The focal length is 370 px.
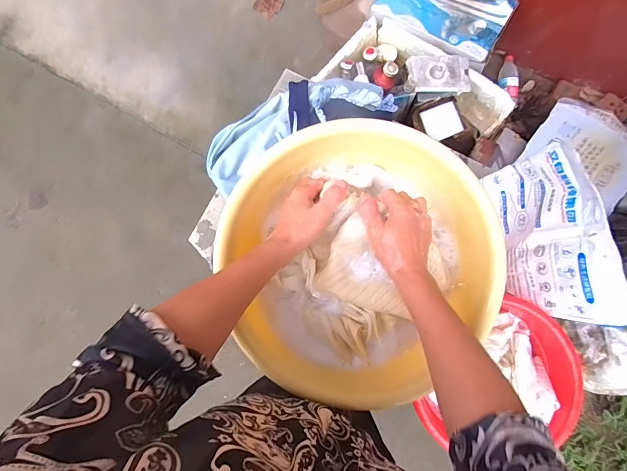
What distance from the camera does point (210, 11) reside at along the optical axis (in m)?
1.674

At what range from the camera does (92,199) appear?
1.485m

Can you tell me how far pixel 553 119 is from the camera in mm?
1440

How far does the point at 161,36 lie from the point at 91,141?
56.9 cm

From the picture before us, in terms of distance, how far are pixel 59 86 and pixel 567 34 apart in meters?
2.084

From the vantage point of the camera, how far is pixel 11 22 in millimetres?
1673

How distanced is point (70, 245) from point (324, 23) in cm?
141.0

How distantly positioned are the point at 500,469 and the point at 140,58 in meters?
1.892

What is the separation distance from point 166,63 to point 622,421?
2274 millimetres

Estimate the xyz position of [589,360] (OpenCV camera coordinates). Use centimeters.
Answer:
(89.5, 40.5, 119.6)

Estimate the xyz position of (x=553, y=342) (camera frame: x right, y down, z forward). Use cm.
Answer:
(51.8, 23.1, 79.5)

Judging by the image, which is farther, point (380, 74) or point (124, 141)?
point (124, 141)

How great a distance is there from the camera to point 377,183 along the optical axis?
0.608 m

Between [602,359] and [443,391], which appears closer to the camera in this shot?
[443,391]

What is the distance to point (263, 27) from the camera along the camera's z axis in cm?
166.7

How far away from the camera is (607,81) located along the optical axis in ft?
4.566

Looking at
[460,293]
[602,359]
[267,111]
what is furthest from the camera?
[602,359]

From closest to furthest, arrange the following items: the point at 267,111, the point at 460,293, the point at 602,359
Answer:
the point at 460,293 → the point at 267,111 → the point at 602,359

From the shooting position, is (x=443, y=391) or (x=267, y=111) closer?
(x=443, y=391)

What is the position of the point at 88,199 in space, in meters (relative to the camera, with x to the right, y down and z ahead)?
(-0.909, -0.146, 1.485)

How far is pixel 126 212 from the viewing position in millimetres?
1493

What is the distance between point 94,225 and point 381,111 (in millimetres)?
1203

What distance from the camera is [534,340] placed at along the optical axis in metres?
0.828
